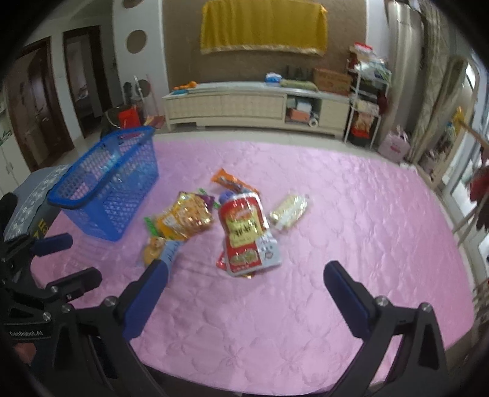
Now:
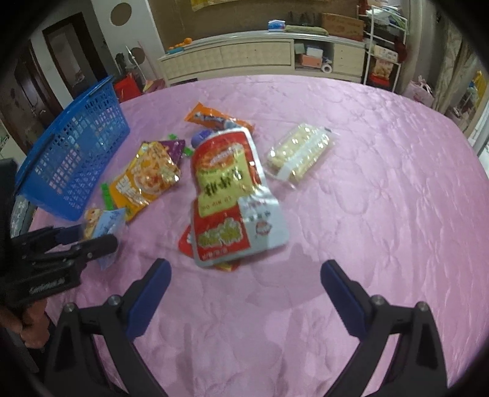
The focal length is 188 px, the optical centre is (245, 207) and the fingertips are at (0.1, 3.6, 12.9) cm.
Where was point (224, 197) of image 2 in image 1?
[247, 237]
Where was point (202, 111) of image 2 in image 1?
[225, 176]
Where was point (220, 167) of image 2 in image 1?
[243, 219]
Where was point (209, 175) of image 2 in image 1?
[236, 223]
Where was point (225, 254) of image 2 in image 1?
[247, 268]
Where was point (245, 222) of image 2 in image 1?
[259, 251]
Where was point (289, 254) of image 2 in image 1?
[282, 269]
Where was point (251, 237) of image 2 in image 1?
[262, 259]
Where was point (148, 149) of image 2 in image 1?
[188, 199]
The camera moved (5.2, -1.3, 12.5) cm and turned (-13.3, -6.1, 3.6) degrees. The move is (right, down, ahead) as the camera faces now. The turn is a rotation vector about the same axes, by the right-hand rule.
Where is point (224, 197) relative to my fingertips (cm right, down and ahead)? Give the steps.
Match in image 1: (247, 237)
Lens distortion: small
Without the rotation = (247, 237) rotated by (13.3, 6.1, -3.6) degrees = (268, 192)
Disparity in x = 268 - 224 = 44 px
Pixels from centre = 268 - 245 = 23 px
Depth = (focal length × move right - pixels from centre × move ahead) / disparity = (188 × 5.2 - 23 × 12.5) / 44 = (977.6 - 287.5) / 44 = 690.1 / 44 = 15.7 cm
Right of the camera = (x - centre x) × depth / focal length = (224 - 245) × 15.7 / 188 = -1.8 cm
Down from the camera = (y - centre y) × depth / focal length = (197 - 207) × 15.7 / 188 = -0.8 cm
From the fingertips = (right, down, depth) - fingertips = (-1.8, -0.8, 15.7) - (0.1, 3.6, 12.9) = (-1.9, -4.4, 2.8) cm
Would closing now pinch that exact spot? no
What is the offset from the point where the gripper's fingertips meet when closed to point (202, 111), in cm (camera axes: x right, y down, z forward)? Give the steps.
Match in image 1: (225, 176)
Lens distortion: too large to triangulate
Depth ≈ 23.6 cm
Right of the camera ≈ -6.1 cm
Down from the camera ≈ -13.7 cm
From the fingertips = (right, down, depth) - fingertips = (-6.1, -13.7, 23.6) - (0.1, 3.6, 12.9) = (-6.2, -17.3, 10.7) cm
Would closing now pinch that exact spot? no
